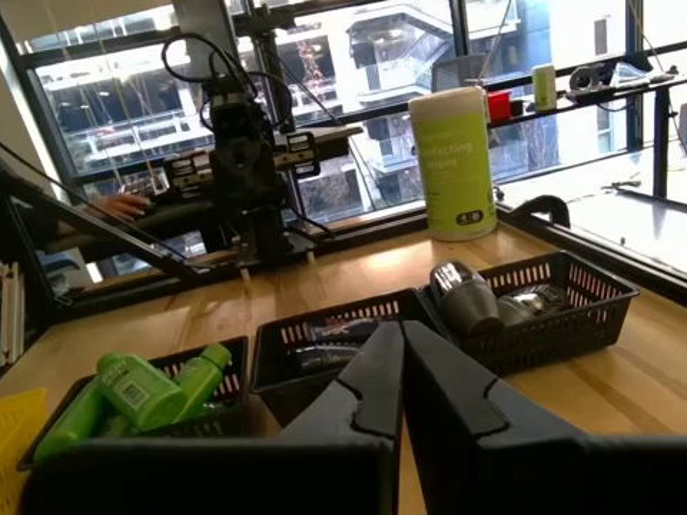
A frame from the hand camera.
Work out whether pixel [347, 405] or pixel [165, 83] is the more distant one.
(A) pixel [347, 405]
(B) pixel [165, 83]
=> (B) pixel [165, 83]
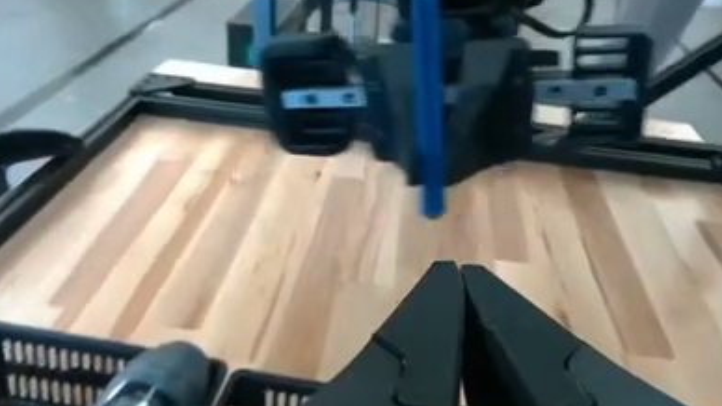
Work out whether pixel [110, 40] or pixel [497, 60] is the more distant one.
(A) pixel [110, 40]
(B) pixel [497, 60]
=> (A) pixel [110, 40]
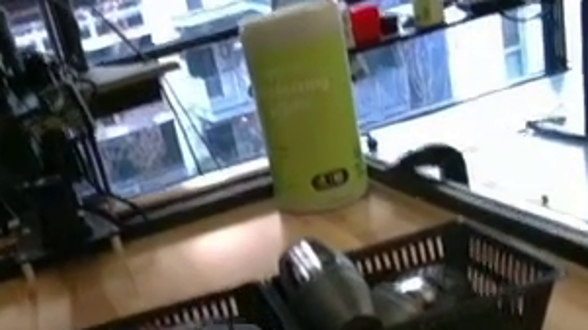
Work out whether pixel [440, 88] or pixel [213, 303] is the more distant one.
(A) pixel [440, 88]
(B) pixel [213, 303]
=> (A) pixel [440, 88]
